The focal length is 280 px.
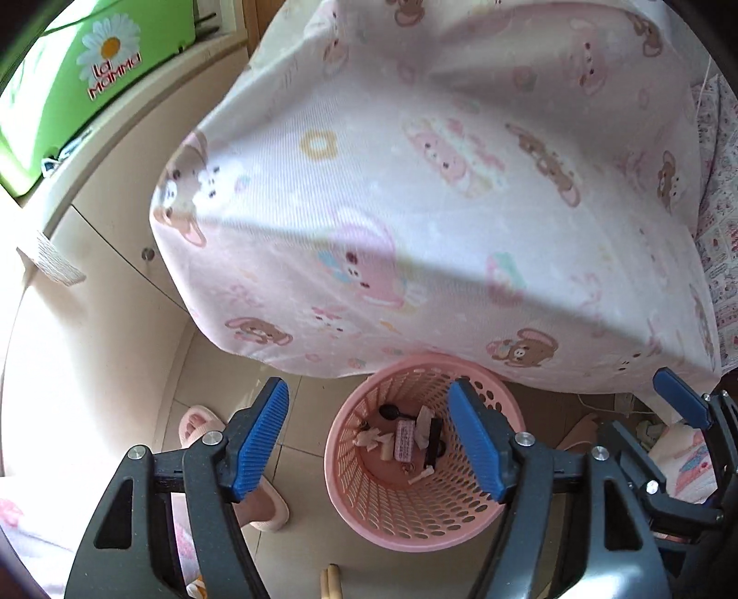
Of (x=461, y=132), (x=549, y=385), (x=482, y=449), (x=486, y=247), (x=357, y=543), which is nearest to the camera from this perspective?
(x=482, y=449)

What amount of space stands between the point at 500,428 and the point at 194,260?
0.199m

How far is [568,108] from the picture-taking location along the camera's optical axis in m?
0.175

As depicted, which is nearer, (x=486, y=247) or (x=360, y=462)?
(x=486, y=247)

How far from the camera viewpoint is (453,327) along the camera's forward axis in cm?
17.3

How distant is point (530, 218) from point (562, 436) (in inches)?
23.41

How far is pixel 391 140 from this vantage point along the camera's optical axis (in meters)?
0.160

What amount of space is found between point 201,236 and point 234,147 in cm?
6.6

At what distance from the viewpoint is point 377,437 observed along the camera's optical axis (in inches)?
17.83

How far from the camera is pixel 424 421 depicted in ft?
1.568

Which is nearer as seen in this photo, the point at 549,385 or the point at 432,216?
the point at 432,216

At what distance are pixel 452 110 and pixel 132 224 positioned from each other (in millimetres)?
406

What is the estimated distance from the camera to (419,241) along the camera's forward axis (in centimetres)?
12.9

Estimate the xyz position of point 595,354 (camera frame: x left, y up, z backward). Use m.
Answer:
(-0.156, -0.032, -0.145)

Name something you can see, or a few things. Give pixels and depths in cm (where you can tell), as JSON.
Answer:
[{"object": "pink bear-print sheet", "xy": [392, 207], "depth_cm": 13.6}, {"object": "pink perforated waste basket", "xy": [415, 515], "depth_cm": 31.9}, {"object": "green bag", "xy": [92, 60]}, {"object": "cream cabinet", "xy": [92, 286]}]

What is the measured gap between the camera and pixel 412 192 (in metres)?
0.142

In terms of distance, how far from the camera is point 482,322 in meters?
0.151

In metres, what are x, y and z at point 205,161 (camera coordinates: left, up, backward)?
(0.105, 0.095, -0.144)
